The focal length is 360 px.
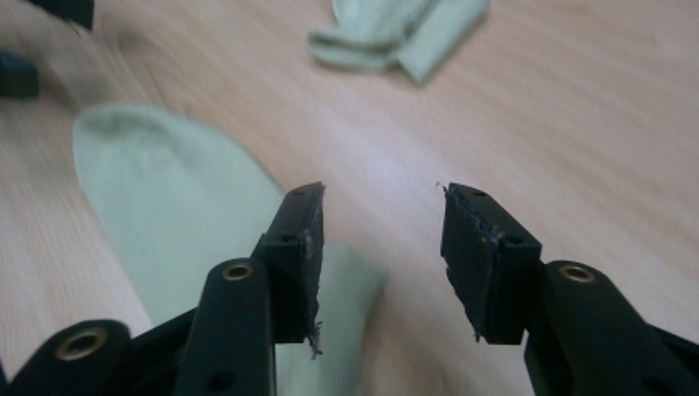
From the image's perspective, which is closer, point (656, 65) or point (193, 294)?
point (193, 294)

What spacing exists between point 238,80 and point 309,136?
0.062 m

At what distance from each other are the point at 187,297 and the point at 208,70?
0.138 meters

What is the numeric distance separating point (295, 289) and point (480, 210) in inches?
1.83

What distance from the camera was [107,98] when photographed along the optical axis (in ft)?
0.691

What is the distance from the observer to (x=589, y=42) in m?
0.212

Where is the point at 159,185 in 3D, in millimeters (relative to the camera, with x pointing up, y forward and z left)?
(6, 178, 95)

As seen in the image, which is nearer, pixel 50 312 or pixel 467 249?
pixel 467 249

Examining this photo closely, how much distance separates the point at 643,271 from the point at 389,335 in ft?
0.359

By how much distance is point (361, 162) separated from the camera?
18.0 centimetres

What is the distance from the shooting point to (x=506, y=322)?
7.7 centimetres

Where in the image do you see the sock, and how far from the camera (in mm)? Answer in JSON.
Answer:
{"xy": [164, 190], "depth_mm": 177}

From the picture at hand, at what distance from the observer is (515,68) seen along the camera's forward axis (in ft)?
0.672

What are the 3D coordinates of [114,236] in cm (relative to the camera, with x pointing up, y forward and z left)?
(-1.8, 16.7, 11.0)

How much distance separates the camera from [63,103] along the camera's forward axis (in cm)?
21.1

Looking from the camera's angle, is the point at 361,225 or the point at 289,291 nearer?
the point at 289,291

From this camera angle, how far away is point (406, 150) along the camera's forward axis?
18.2 cm

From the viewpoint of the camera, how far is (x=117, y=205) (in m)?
0.175
